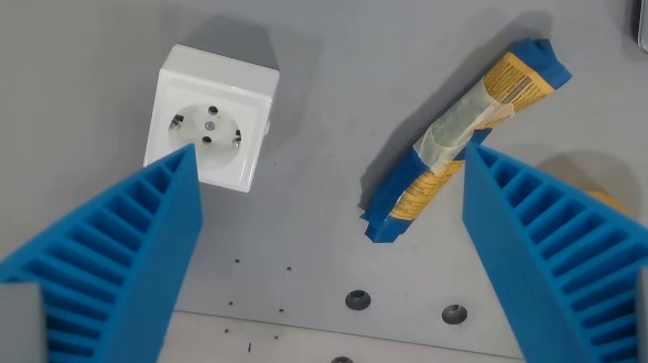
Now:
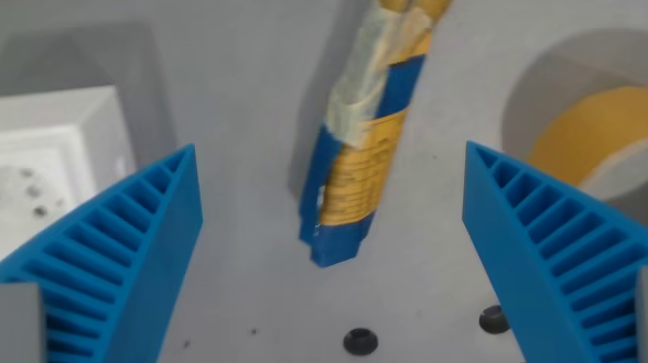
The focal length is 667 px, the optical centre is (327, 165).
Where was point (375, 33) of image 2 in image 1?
[478, 108]
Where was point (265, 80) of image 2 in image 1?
[380, 105]
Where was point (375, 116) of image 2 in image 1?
[454, 158]
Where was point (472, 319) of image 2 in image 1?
[438, 310]
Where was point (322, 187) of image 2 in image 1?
[403, 191]
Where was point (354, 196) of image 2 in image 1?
[417, 203]
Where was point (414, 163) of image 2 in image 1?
[450, 193]
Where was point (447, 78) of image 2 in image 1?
[496, 147]
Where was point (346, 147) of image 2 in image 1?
[429, 172]
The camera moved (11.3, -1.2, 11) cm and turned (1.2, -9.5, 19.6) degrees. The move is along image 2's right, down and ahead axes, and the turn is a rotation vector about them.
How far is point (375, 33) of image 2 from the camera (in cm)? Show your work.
Same point in image 1: (478, 108)
Lens distortion: small
Without the rotation = (478, 108) rotated by (-1.2, 9.5, -19.6) degrees = (570, 50)
Disparity in x = 570 - 375 = 195 px
Pixels from centre = 570 - 327 = 243 px
Depth = (focal length * move right - pixels from centre * move ahead) / disparity = (667 * 11.3 - 243 * 11) / 195 = (7537.1 - 2673) / 195 = 4864.1 / 195 = 24.9 cm
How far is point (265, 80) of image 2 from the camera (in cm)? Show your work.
Same point in image 1: (380, 105)
Lens distortion: small
Without the rotation = (380, 105) rotated by (-1.2, 9.5, -19.6) degrees = (470, 84)
Disparity in x = 470 - 265 = 205 px
Pixels from centre = 470 - 327 = 143 px
Depth = (focal length * move right - pixels from centre * move ahead) / disparity = (667 * 11.3 - 143 * 11) / 205 = (7537.1 - 1573) / 205 = 5964.1 / 205 = 29.1 cm
